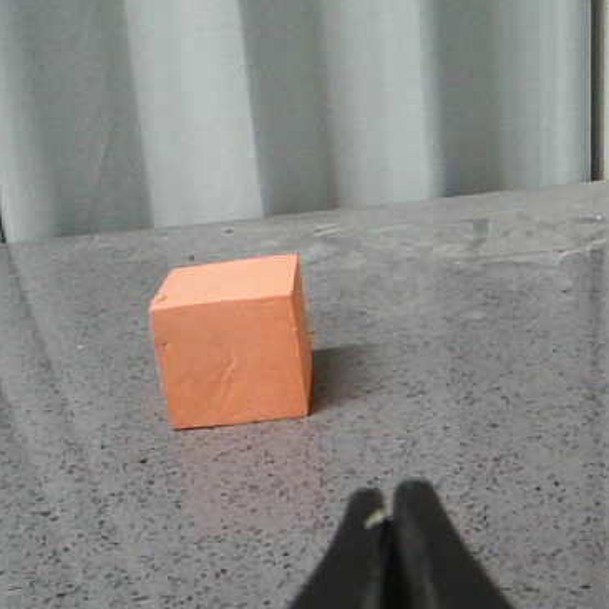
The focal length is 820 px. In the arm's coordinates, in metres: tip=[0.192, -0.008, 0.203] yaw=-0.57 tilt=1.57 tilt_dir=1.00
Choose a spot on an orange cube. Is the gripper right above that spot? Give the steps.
Orange cube: at (233, 342)
Going straight down, the gripper lands: below the picture
Offset right in the picture ≈ -0.079 m
Offset up in the picture ≈ 0.230 m
Picture right, in the arm's axes = (cos(yaw), sin(yaw)) = (cos(-0.57), sin(-0.57)) = (0.842, -0.540)
Picture up, in the arm's axes = (-sin(yaw), cos(yaw)) = (0.540, 0.842)
Move = offset right · picture right + offset up · picture up = -0.079 · (0.842, -0.540) + 0.230 · (0.540, 0.842) = (0.058, 0.236) m
New position = tip + move = (0.192, -0.008) + (0.058, 0.236) = (0.250, 0.228) m
Distance to move = √(0.058² + 0.236²) = 0.243 m
Lined up (within 0.02 m)? 0.243 ≥ 0.02, so no
